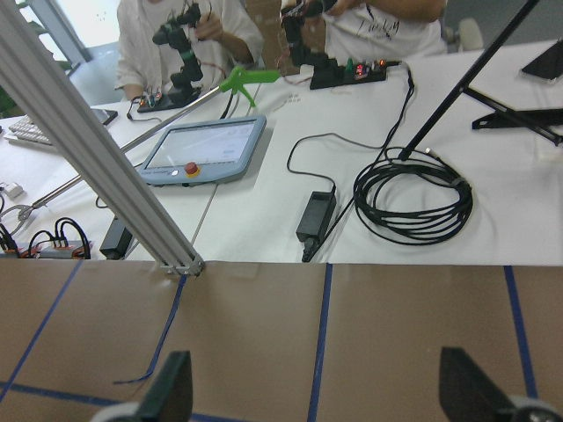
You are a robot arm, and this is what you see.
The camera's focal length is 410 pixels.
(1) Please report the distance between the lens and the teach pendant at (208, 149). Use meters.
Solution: about 0.982 m
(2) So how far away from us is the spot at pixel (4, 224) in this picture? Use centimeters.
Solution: about 105.5 cm
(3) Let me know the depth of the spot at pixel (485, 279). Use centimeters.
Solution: about 53.0 cm
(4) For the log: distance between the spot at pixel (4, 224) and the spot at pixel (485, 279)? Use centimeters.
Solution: about 111.5 cm
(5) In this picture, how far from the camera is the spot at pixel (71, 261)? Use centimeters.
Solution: about 78.1 cm
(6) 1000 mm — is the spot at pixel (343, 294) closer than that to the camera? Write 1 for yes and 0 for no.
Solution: 1
